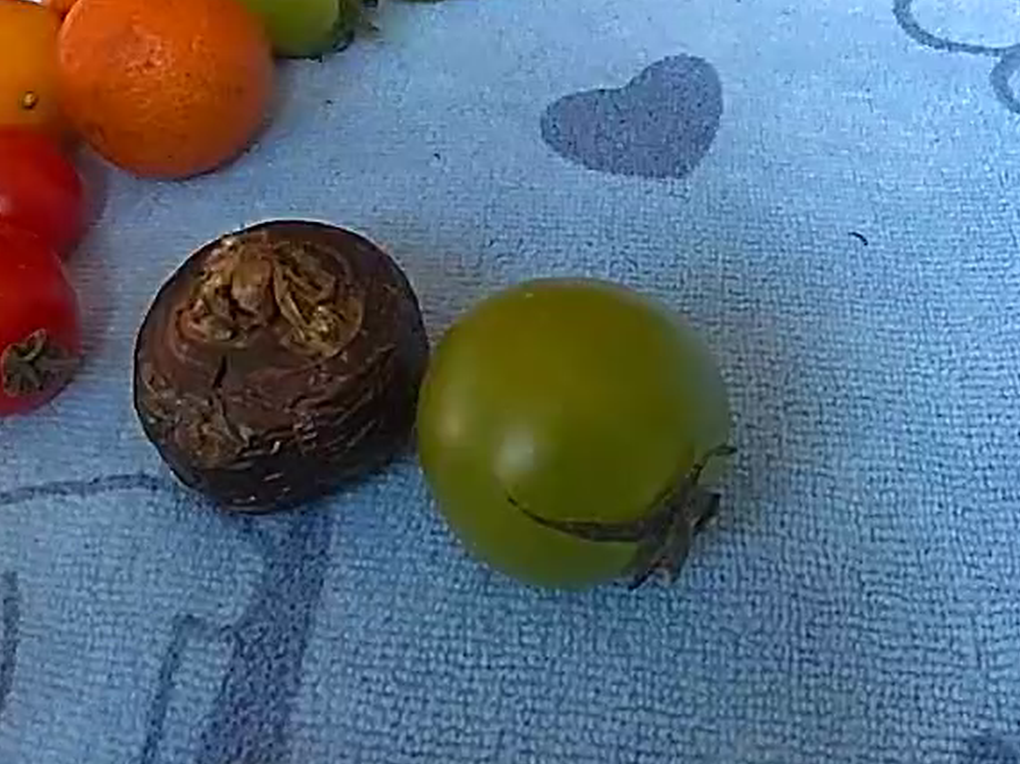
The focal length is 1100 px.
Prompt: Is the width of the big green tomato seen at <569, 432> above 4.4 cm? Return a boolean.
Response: false

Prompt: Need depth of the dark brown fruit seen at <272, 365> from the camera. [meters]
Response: 0.126 m

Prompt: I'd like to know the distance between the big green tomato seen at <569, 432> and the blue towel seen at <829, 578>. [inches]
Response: 1.5 in

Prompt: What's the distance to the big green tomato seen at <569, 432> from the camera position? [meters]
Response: 0.112 m

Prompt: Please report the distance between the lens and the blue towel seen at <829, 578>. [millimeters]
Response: 129 mm

